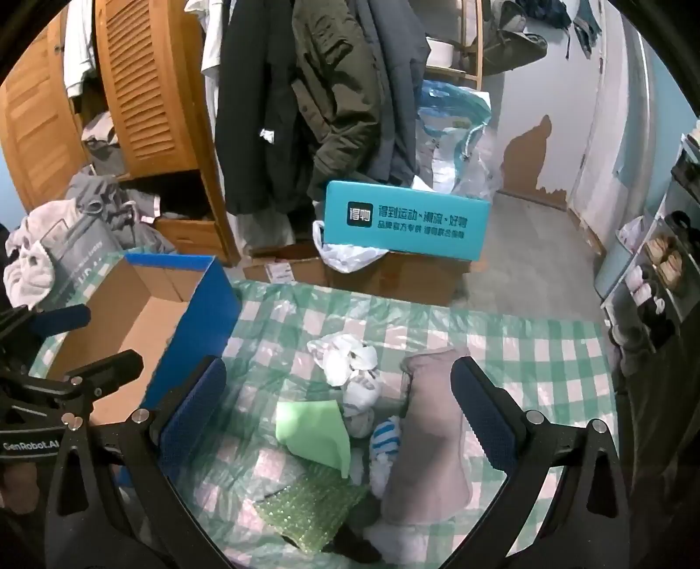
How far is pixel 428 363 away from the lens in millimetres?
277

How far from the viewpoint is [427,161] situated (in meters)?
0.51

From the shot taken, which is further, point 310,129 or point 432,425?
point 310,129

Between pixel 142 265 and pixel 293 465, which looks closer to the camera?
pixel 293 465

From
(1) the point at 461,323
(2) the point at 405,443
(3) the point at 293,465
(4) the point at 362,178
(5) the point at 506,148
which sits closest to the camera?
(2) the point at 405,443

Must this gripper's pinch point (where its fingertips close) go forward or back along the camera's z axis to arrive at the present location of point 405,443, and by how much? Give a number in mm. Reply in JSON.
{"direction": "forward", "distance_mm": 98}

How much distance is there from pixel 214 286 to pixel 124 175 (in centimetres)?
98.6

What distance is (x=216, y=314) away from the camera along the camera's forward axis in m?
0.33

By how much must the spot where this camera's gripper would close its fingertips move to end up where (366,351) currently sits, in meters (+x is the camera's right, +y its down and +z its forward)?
(0.033, 0.047, 0.191)

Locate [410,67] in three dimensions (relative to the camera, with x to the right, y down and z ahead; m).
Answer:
(0.130, -0.391, 0.362)

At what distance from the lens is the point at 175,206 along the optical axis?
100.2 cm

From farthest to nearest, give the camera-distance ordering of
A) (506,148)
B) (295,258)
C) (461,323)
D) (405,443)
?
(506,148)
(295,258)
(461,323)
(405,443)

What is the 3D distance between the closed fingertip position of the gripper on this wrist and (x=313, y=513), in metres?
0.19

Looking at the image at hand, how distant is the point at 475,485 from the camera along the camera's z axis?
22.2 cm

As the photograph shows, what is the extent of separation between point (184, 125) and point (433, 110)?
25.81 inches

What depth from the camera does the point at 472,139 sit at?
416 mm

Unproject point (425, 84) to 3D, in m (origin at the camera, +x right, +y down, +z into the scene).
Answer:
(0.177, -0.407, 0.424)

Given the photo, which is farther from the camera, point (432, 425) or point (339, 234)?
point (339, 234)

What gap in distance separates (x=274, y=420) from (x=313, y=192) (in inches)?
17.41

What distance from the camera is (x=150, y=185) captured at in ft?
2.98

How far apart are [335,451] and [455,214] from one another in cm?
47.2

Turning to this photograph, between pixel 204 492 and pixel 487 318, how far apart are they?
0.44 m

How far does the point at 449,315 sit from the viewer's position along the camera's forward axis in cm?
36.7

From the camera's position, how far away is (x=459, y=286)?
909 mm

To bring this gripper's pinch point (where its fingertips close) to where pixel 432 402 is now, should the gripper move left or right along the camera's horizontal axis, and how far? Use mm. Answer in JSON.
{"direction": "right", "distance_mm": 93}

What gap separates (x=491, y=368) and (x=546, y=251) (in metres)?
1.11

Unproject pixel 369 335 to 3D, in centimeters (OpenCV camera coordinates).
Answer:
(4.2, 7.2, 36.9)
